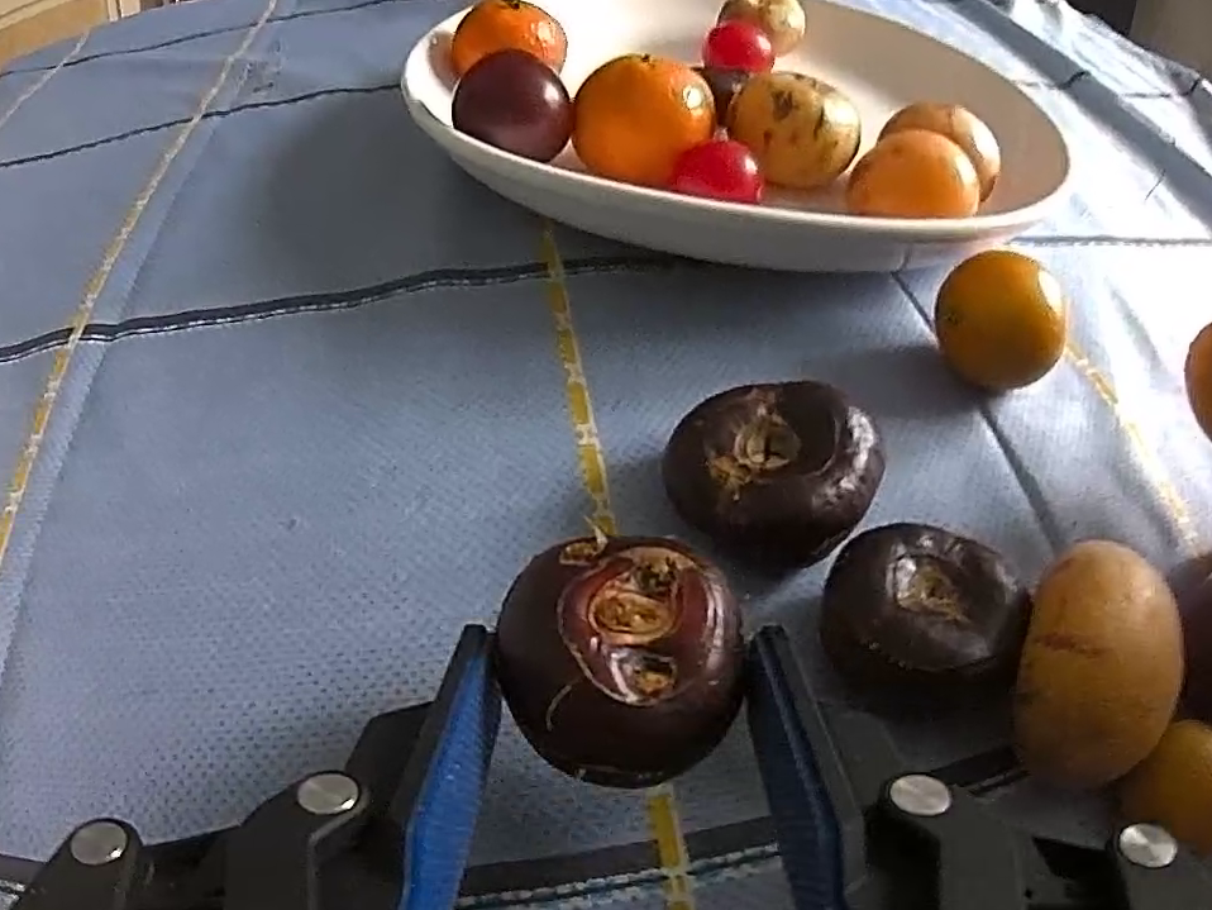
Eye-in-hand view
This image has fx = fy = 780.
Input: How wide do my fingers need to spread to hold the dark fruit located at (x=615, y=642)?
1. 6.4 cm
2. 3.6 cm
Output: 2
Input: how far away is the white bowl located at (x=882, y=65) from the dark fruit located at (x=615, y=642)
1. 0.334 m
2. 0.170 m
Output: 1
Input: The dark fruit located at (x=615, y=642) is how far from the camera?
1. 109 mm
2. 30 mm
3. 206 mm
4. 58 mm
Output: 1
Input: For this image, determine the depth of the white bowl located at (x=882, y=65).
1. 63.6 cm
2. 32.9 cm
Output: 2
